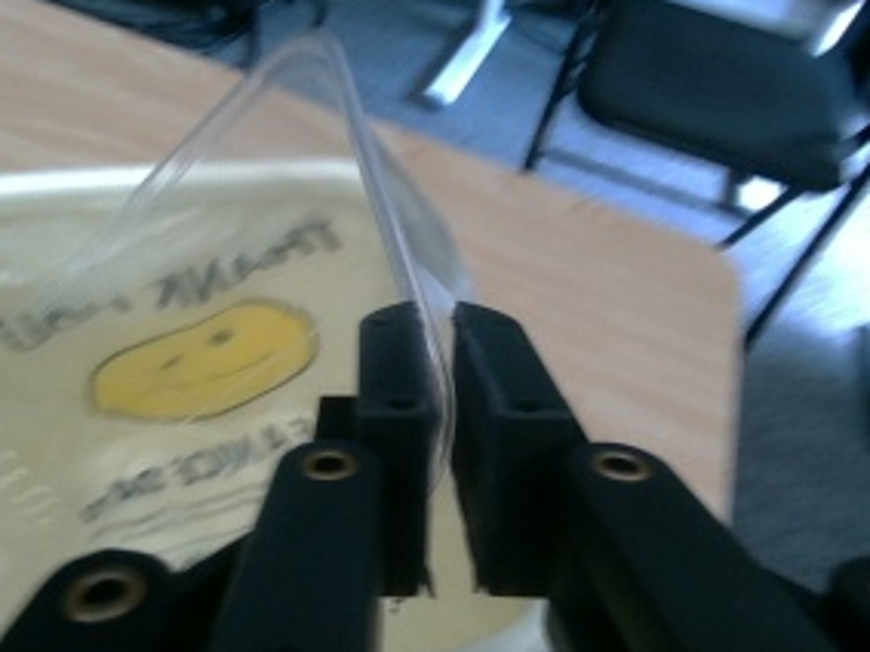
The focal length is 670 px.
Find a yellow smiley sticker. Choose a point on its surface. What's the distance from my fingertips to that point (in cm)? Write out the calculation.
Where the fingertips would meet: pixel (420, 383), depth ≈ 11.2 cm
Yellow smiley sticker: pixel (204, 370), depth ≈ 26.6 cm
Ahead = object depth - fingertip depth = 26.6 - 11.2 = 15.4 cm
Right of the fingertips ≈ -7.3 cm
Down from the fingertips ≈ 0.6 cm
Distance = √(ahead² + right² + down²) = √(15.4² + (-7.3)² + 0.6²) = 17.1 cm
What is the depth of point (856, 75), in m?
1.694
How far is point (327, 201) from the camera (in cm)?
21.7
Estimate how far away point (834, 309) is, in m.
1.300
